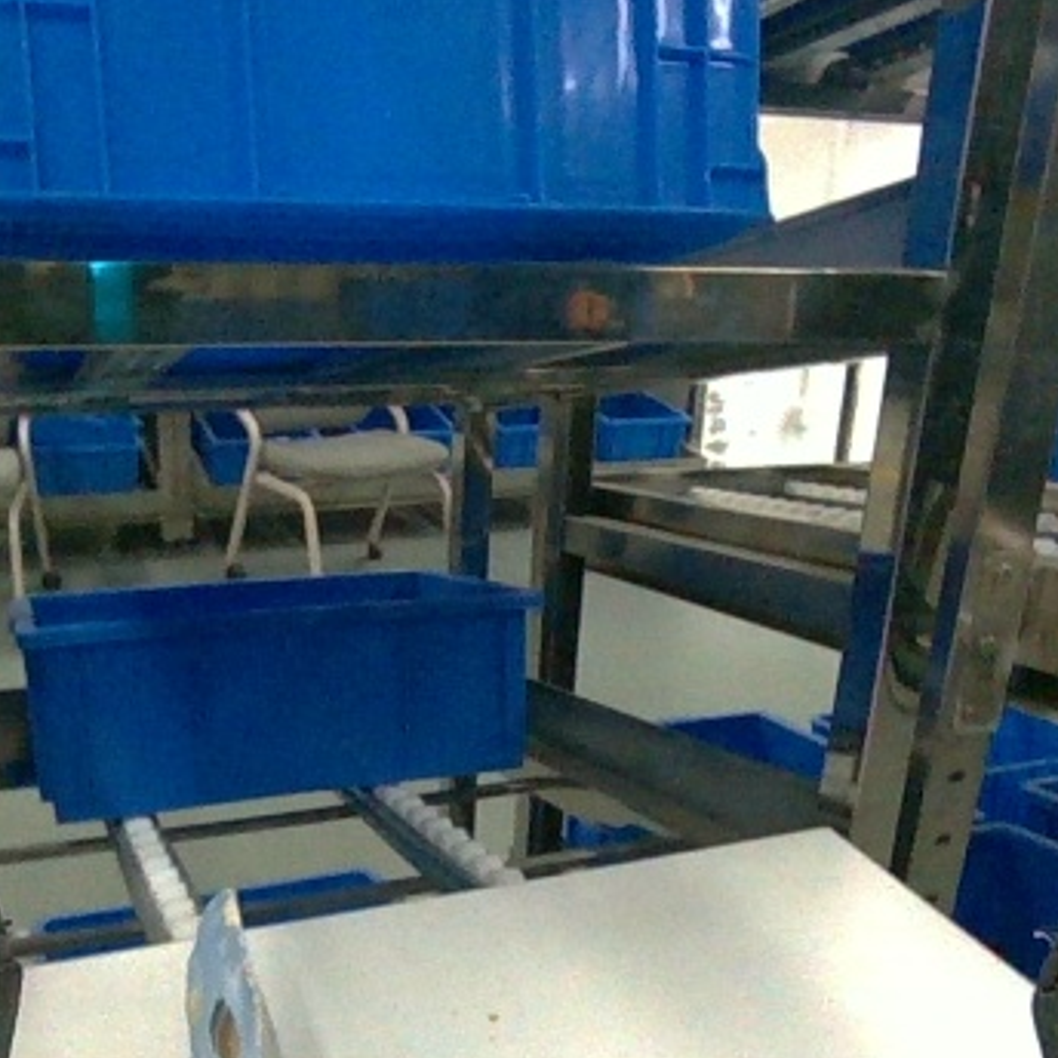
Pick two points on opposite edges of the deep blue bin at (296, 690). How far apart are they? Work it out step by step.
Real size ~ 45.0 cm
Endpoints: (31, 709), (525, 675)
Size in the image = sqrt((525 - 31)**2 + (709 - 675)**2) = 495 px
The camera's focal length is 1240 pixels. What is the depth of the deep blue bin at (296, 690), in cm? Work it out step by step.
Depth = focal length * real size / size in the image = 1240 * 45.0 / 495 = 112.7 cm
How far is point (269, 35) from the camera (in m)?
0.536
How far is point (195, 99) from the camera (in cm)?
52.9
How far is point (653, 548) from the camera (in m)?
1.224
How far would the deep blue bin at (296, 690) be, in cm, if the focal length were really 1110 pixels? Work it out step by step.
Depth = focal length * real size / size in the image = 1110 * 45.0 / 495 = 100.9 cm
